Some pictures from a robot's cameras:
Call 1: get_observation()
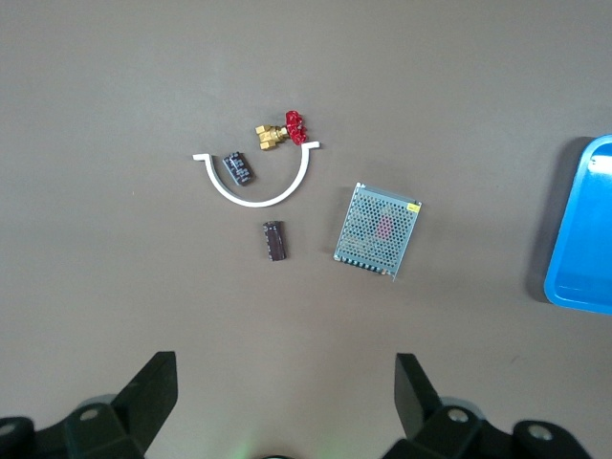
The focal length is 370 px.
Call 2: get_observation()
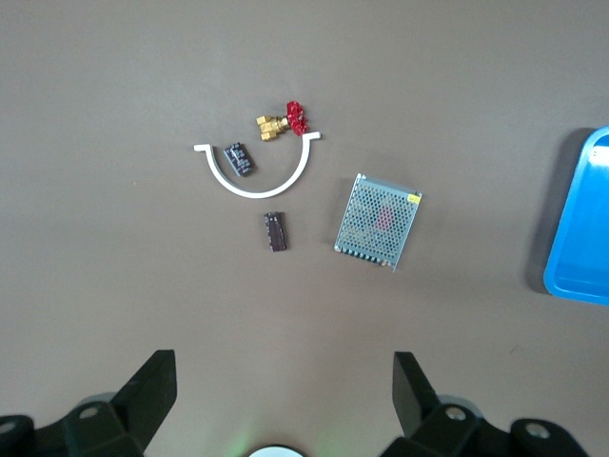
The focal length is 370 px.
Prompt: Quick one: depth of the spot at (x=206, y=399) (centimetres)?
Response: 69.2 centimeters

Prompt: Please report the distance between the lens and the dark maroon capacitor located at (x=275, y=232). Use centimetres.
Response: 59.7 centimeters

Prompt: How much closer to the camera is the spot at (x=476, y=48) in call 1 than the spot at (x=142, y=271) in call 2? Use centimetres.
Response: 10.8 centimeters

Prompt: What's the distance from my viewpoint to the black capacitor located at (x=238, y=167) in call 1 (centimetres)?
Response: 57.4 centimeters

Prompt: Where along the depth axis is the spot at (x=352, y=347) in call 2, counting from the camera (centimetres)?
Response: 64.9 centimeters

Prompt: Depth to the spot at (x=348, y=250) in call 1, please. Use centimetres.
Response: 58.4 centimeters

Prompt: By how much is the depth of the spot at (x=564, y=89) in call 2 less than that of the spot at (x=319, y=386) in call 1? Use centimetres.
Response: 12.0 centimeters

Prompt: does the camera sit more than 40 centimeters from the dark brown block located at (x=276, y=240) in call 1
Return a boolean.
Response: true

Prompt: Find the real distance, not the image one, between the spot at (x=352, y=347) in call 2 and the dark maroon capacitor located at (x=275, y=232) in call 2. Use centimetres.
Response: 24.7 centimeters

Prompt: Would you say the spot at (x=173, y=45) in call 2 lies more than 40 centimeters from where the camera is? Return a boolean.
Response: true

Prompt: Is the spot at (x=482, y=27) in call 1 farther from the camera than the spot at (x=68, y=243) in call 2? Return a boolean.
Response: false

